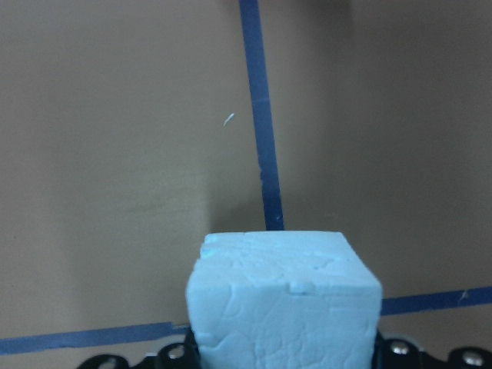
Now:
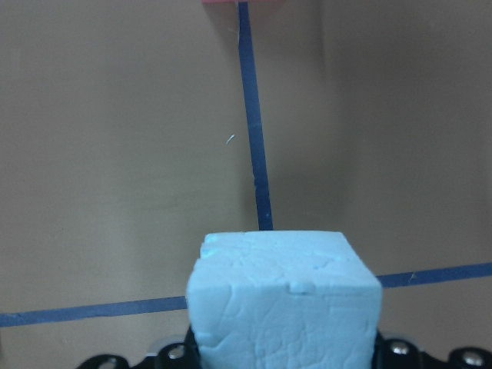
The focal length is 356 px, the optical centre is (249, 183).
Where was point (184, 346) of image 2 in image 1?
on the gripper
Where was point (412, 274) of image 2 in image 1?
[463, 292]
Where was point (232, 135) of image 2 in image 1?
[231, 114]
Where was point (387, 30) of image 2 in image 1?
out of view
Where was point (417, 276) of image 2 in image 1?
[470, 295]
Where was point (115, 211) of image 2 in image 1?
[82, 215]
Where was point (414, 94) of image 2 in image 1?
[469, 59]
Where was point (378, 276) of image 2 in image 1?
[420, 295]
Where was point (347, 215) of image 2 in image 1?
[380, 217]
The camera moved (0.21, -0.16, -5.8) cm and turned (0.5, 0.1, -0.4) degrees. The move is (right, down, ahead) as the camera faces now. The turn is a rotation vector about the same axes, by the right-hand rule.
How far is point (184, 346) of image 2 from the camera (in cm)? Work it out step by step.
Match in image 1: it moves with the camera, so can't triangulate
Depth ≈ 11.2 cm
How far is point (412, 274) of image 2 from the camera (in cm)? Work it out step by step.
Match in image 1: (463, 292)
Lens distortion: small
With the camera's turn undone = (463, 292) rotated by (-0.5, -0.1, 0.4) degrees = (462, 297)
Shift in x = 462 - 412 = 50 px
Pixels from centre = 462 - 249 = 213 px
Depth = (focal length * move right - pixels from centre * move ahead) / shift = (356 * 0.21 - 213 * (-5.8)) / 50 = (74.76 - (-1235.4)) / 50 = 1310.16 / 50 = 26.2 cm
